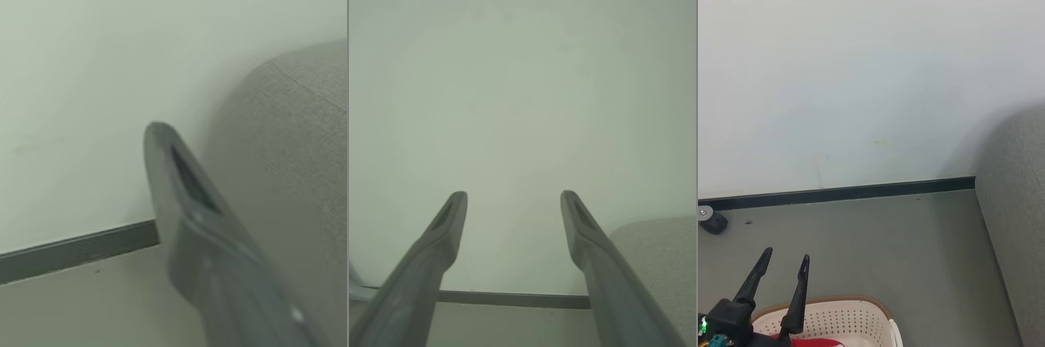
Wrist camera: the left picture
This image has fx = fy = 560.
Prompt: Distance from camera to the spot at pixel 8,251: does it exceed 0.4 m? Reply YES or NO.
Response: YES

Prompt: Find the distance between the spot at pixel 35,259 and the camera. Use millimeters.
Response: 761

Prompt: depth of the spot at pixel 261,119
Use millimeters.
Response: 668

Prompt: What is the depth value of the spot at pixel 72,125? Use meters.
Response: 0.675

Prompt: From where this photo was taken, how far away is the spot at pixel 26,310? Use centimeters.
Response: 72.9

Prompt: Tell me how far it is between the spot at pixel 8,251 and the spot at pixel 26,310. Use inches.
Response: 3.2

